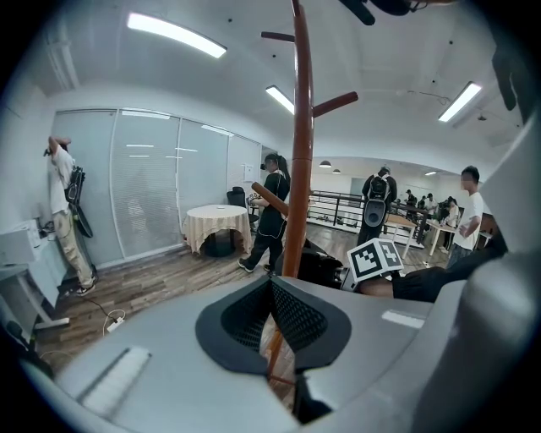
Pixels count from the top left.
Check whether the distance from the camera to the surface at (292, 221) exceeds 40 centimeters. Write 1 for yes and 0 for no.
0
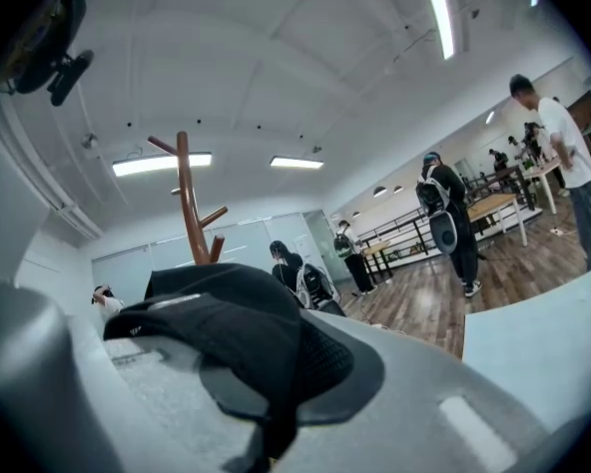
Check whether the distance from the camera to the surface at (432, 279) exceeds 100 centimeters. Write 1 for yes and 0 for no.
1
